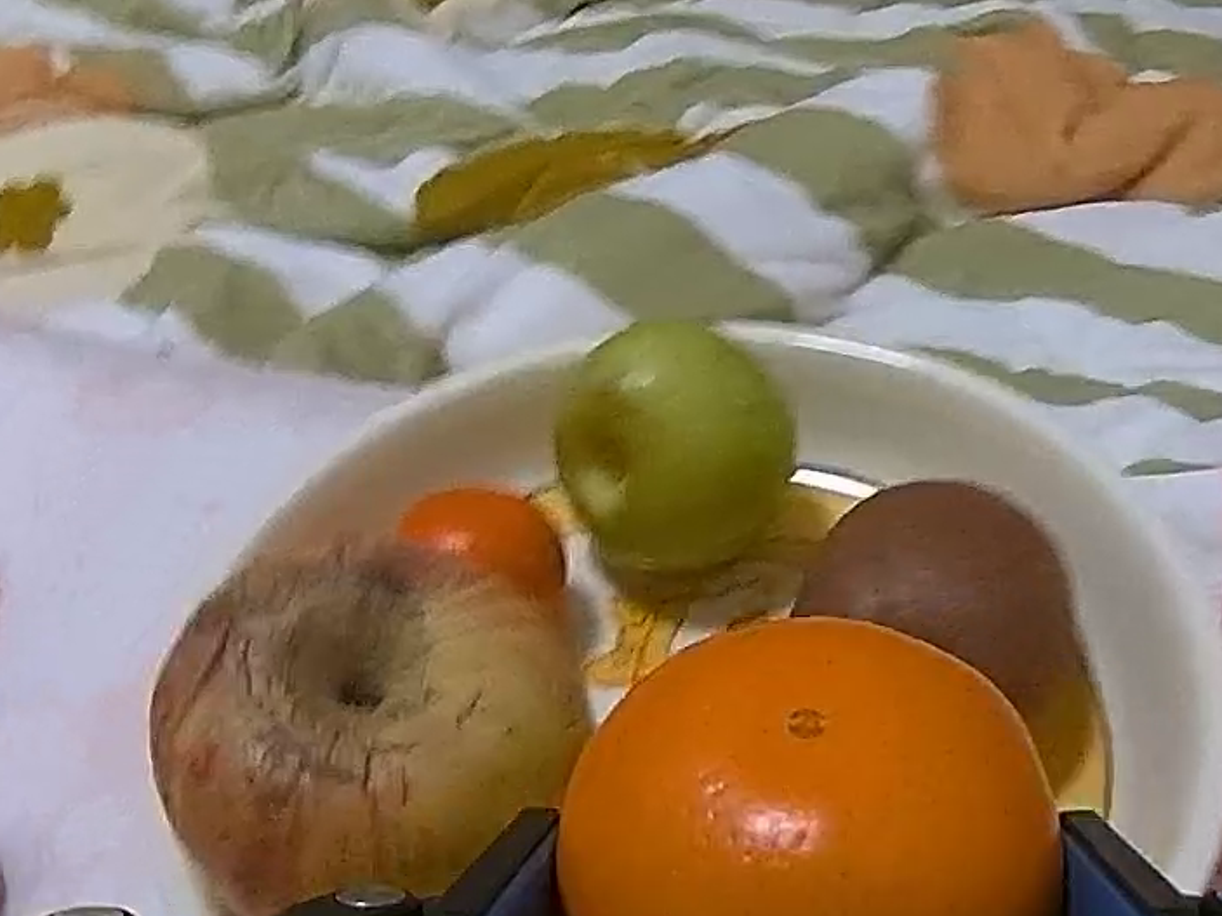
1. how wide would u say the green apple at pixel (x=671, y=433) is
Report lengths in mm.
Around 48 millimeters across.
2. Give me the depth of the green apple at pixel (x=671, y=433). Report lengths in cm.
Roughly 25.5 centimeters from the viewpoint.
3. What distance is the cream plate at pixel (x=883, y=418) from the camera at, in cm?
29.5 centimeters or so.
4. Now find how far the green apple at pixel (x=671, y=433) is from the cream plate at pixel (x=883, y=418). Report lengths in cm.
About 6.0 centimeters, straight-line.
